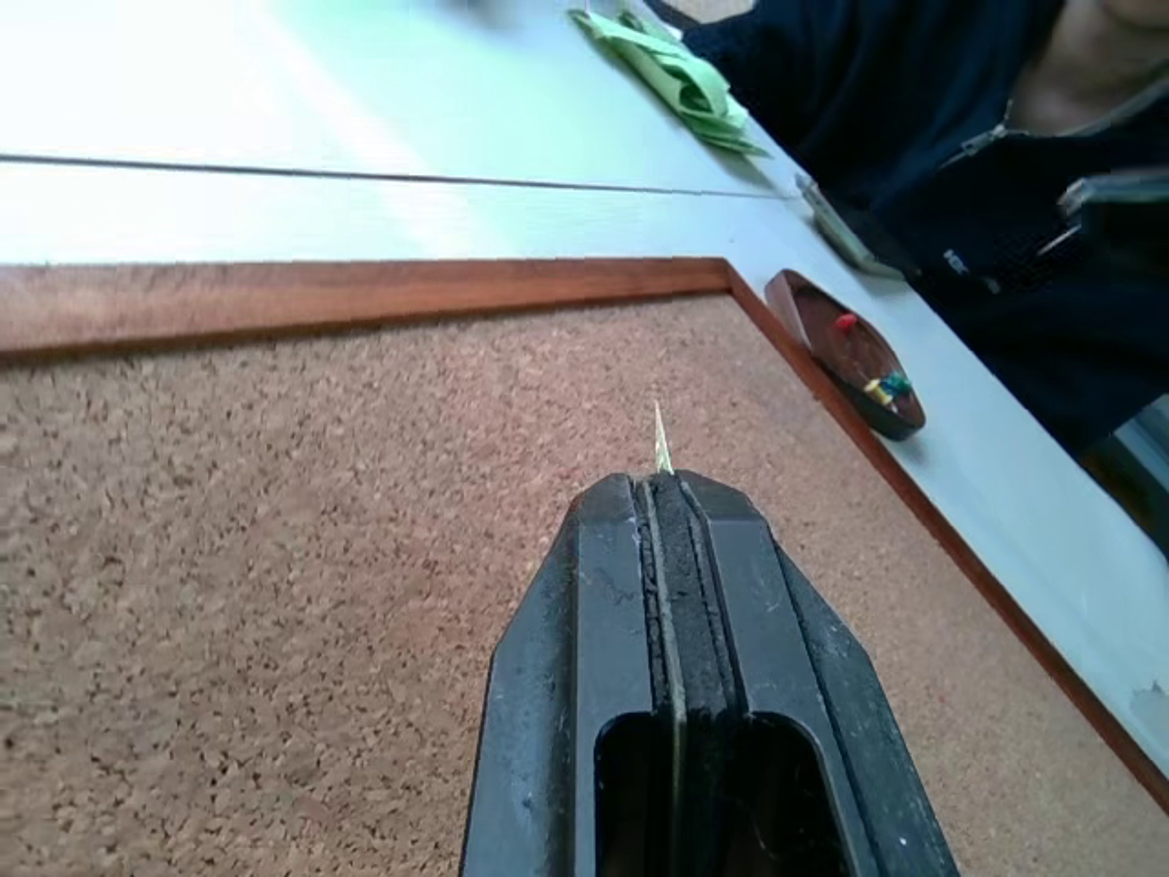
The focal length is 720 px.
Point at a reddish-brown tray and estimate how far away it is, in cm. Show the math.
Position in the image: (850, 349)
Opposite edges: (782, 272), (918, 430)
Size in the image = sqrt((918 - 782)**2 + (430 - 272)**2) = 208 px
True size ~ 10.5 cm
Depth = focal length * true size / size in the image = 720 * 10.5 / 208 = 36.3 cm
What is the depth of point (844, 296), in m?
0.475
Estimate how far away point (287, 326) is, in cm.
15.0
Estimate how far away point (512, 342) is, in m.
0.198
